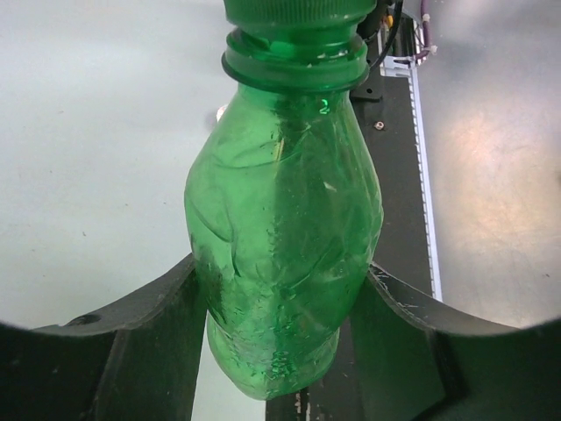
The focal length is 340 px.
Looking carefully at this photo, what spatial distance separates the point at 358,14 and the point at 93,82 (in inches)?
13.88

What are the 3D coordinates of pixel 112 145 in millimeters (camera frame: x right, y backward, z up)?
(-162, -322, 64)

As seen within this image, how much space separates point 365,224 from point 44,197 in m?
0.310

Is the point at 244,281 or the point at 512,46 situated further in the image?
the point at 512,46

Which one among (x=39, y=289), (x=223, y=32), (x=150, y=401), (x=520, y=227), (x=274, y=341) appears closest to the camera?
(x=150, y=401)

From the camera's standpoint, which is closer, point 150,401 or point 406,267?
point 150,401

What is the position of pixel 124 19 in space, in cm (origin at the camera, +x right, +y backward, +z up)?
(-17.3, -36.8, 21.0)

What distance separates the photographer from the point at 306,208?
8.4 cm

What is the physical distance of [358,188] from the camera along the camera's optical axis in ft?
0.293

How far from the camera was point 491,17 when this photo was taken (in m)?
0.447

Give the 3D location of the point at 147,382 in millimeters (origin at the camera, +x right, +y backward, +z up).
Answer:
(-29, -73, -36)

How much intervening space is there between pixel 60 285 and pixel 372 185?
0.286 meters

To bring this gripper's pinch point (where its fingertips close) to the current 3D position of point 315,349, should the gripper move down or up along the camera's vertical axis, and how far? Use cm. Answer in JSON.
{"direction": "down", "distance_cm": 3.1}

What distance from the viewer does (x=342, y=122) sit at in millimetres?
83

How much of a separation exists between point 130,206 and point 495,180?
37.5 cm

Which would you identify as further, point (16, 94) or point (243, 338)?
point (16, 94)

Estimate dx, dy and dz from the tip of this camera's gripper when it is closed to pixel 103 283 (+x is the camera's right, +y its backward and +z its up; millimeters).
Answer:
(-148, -135, -41)

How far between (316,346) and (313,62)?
93 millimetres

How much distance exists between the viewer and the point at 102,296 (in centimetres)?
28.1

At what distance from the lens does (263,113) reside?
0.080 m

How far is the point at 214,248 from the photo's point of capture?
9.4cm

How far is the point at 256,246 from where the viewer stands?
88 millimetres

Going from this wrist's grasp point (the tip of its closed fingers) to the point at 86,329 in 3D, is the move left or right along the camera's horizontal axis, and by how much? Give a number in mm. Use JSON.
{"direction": "left", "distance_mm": 36}

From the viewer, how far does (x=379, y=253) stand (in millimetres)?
322

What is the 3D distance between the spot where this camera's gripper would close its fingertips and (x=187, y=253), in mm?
175

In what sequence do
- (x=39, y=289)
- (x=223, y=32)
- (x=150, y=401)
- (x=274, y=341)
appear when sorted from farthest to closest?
1. (x=223, y=32)
2. (x=39, y=289)
3. (x=274, y=341)
4. (x=150, y=401)

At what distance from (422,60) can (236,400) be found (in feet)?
1.349
